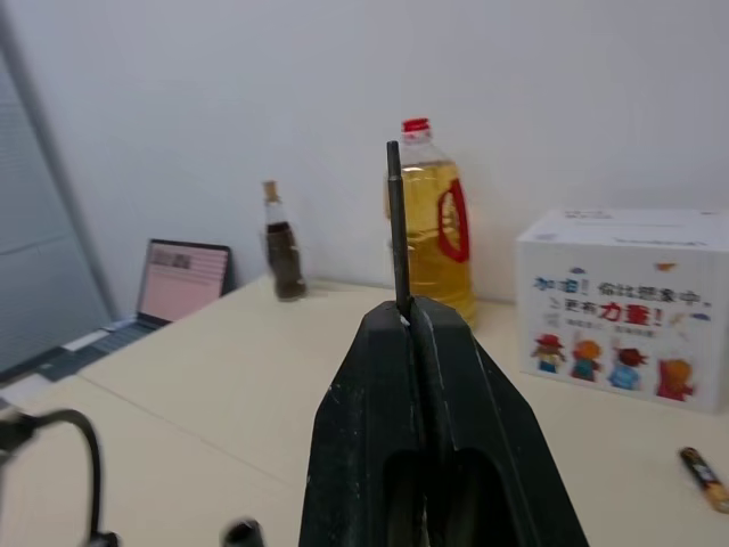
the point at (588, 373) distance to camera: 438 mm
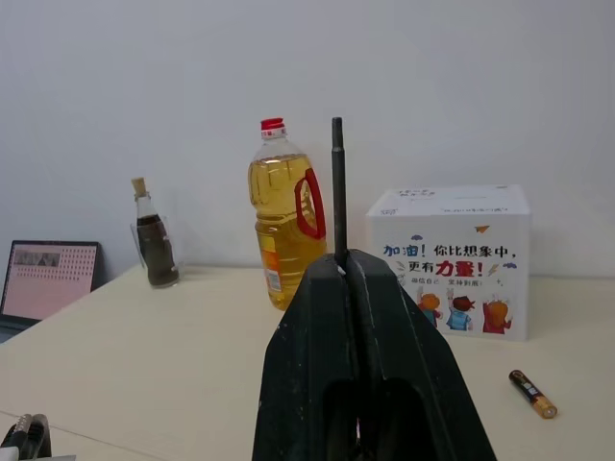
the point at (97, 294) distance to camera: 736 mm
